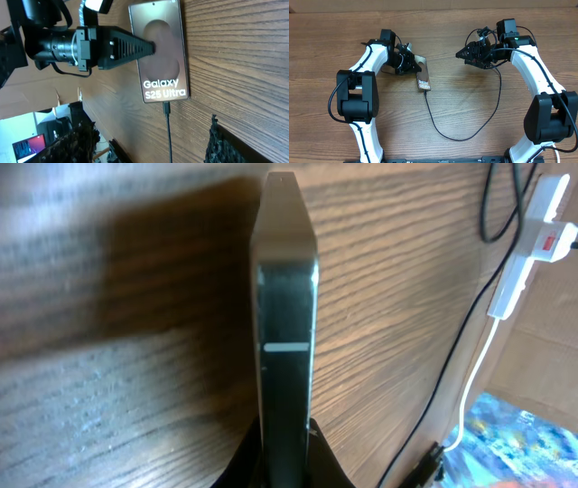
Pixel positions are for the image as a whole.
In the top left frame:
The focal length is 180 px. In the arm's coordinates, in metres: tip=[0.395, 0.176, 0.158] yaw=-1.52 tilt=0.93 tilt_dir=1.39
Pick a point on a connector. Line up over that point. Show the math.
Connector: pixel (167, 105)
Going straight down, the gripper lands at: (278, 76)
Error right in the image ~ -0.156 m
Error up in the image ~ -0.092 m
Image right, in the arm's axes = (cos(yaw), sin(yaw)) = (cos(-1.52), sin(-1.52)) = (0.051, -0.999)
Image up, in the arm's axes = (-sin(yaw), cos(yaw)) = (0.999, 0.051)
Move = error right * image right + error up * image up = -0.156 * (0.051, -0.999) + (-0.092) * (0.999, 0.051) = (-0.100, 0.151) m
Target = tip + move = (0.395, 0.176) + (-0.100, 0.151) = (0.295, 0.327) m
Distance to move = sqrt((-0.100)**2 + 0.151**2) = 0.181 m
Lined up already (within 0.02 m)? 0.181 >= 0.02, so no
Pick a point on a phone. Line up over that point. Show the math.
Phone: pixel (160, 38)
Going straight down, the gripper lands at: (278, 76)
Error right in the image ~ -0.159 m
Error up in the image ~ 0.028 m
Image right, in the arm's axes = (cos(yaw), sin(yaw)) = (cos(-1.52), sin(-1.52)) = (0.051, -0.999)
Image up, in the arm's axes = (-sin(yaw), cos(yaw)) = (0.999, 0.051)
Move = error right * image right + error up * image up = -0.159 * (0.051, -0.999) + 0.028 * (0.999, 0.051) = (0.020, 0.160) m
Target = tip + move = (0.395, 0.176) + (0.020, 0.160) = (0.415, 0.336) m
Distance to move = sqrt(0.020**2 + 0.160**2) = 0.161 m
Lined up already (within 0.02 m)? 0.161 >= 0.02, so no
